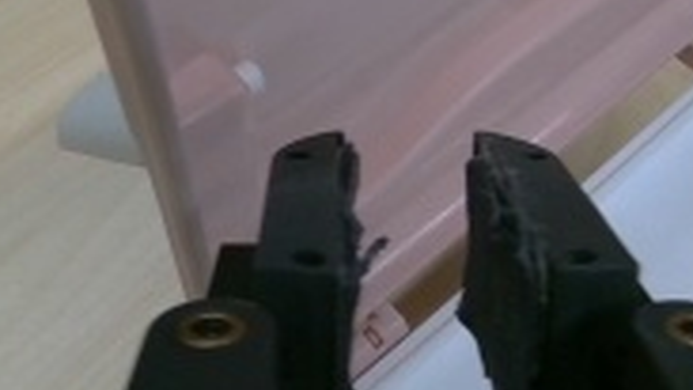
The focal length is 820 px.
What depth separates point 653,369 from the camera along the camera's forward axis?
0.223 feet

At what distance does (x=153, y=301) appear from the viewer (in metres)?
0.32

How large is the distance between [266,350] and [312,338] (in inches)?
0.45

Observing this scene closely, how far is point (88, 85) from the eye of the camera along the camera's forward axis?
35.7 cm

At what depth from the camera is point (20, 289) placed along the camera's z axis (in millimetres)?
317

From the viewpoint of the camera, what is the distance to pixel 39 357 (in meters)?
0.31

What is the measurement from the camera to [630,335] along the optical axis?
73 millimetres

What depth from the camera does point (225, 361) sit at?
68mm

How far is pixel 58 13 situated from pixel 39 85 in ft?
0.13

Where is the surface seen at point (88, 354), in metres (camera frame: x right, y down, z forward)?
(-0.097, 0.060, 0.310)

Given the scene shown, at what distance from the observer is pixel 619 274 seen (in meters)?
0.08

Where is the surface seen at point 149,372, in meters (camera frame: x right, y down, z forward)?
(-0.016, 0.014, 0.067)

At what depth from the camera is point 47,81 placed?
0.36 meters

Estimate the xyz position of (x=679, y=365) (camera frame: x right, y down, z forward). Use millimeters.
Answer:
(27, 14, 67)
